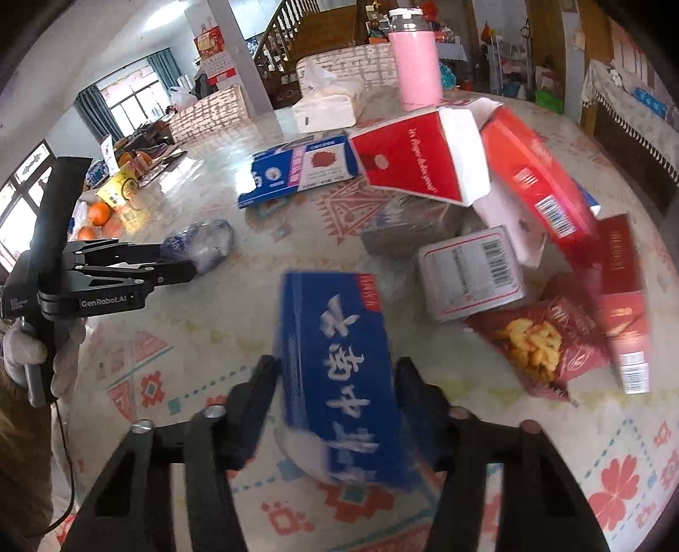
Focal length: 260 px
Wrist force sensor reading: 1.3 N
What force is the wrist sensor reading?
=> The wrist force sensor is reading 1.3 N.
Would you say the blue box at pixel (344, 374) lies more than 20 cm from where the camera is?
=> Nope
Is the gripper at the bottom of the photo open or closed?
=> Open, around a box
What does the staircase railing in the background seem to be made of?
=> Wood
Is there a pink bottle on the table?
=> Yes, there is.
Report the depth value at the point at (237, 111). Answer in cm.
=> 62.9 cm
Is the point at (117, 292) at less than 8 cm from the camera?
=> Nope
